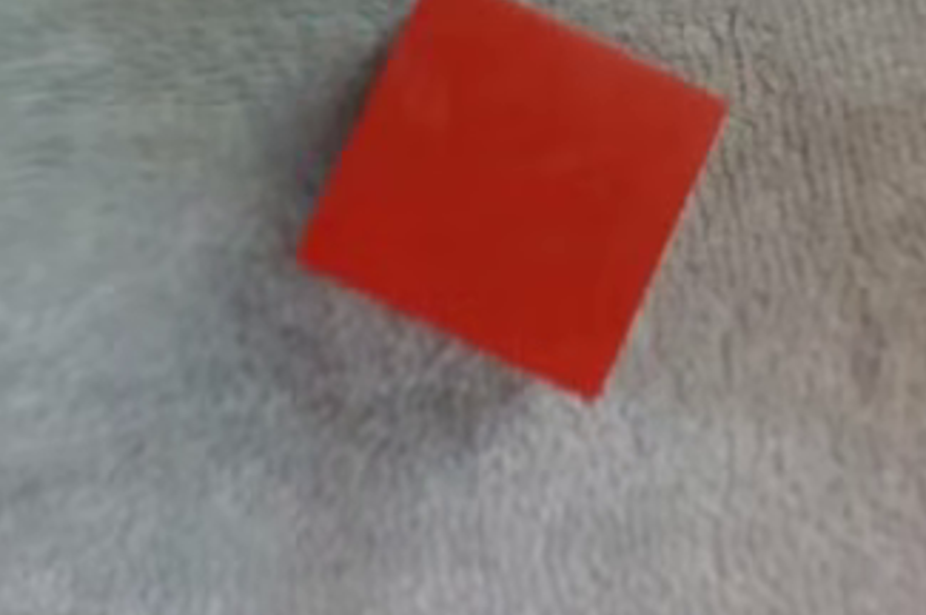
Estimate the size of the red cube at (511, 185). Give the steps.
Actual size ≈ 4.0 cm
Edges: (445, 329), (583, 32)
Size in the image = √((583 − 445)² + (329 − 32)²) = 327 px
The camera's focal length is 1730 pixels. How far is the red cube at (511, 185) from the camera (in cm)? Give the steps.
Distance from the camera = focal length × actual size ÷ size in the image = 1730 × 4.0 ÷ 327 = 21.2 cm
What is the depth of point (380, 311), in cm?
24.2
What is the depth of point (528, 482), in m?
0.24
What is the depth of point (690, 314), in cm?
24.3
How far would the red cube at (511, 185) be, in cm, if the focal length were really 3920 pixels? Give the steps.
Distance from the camera = focal length × actual size ÷ size in the image = 3920 × 4.0 ÷ 327 = 48.0 cm
